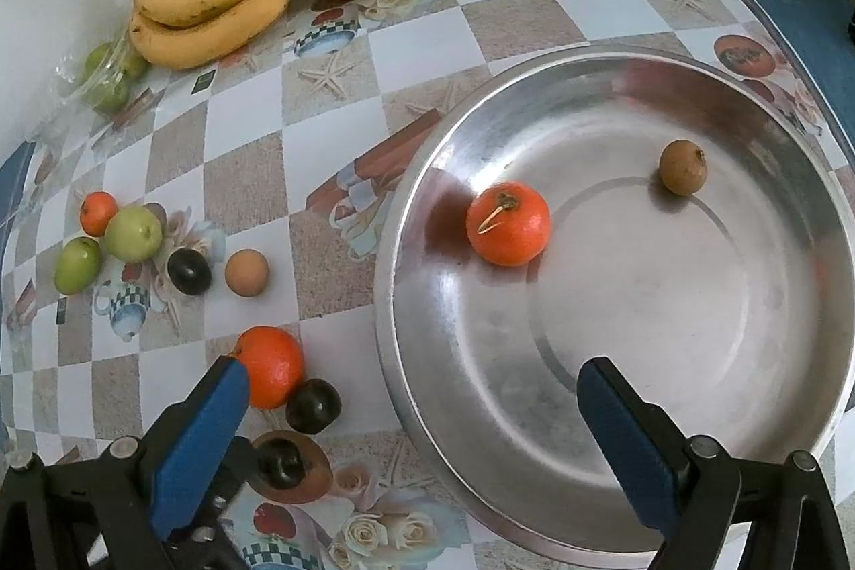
1. Scanning the image like a line of English text, which would you come to first, the small orange near (507, 221) or the small brown fruit near (682, 164)?
the small orange
2. Suppose this picture is shown in a mirrored, selfie-style preview. Does the small brown fruit near (682, 164) appear on the left or right side of the small orange near (507, 221)?
left
3. If a hook dragged the silver metal dish near (723, 300) horizontally until it reached the nearer side edge of the picture, would it move left or right?
right
